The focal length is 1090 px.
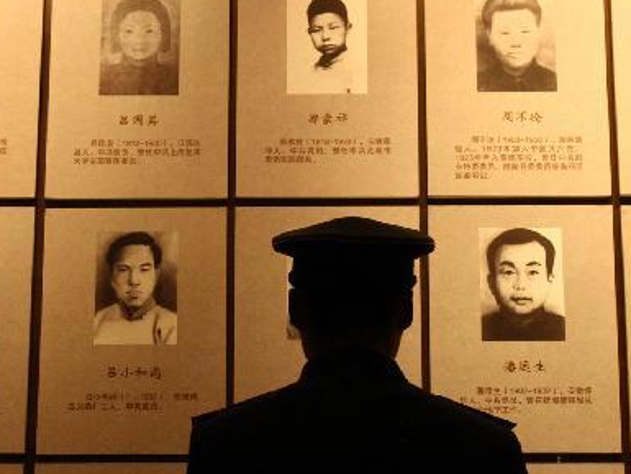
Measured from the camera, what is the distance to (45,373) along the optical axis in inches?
120

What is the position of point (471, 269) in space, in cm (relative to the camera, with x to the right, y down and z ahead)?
(44, 9, 307)

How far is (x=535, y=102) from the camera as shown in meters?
3.15

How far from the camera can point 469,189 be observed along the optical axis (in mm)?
3102

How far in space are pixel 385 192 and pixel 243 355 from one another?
23.9 inches

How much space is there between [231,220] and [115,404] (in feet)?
1.97

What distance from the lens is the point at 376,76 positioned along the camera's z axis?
3164mm

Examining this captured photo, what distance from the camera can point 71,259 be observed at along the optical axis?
3092mm

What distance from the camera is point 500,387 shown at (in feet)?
9.85

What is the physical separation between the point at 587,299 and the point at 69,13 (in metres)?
1.70

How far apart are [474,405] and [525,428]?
0.15 meters

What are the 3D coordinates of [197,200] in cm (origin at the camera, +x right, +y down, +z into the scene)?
(-33, -10, 310)

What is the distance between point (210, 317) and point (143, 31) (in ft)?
2.81

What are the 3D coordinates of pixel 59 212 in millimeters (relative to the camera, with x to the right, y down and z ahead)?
(-726, -70, 3111)

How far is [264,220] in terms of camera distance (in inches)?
121

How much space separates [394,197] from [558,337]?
0.60 meters

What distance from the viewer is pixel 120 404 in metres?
3.02

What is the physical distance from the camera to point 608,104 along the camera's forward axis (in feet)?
10.3
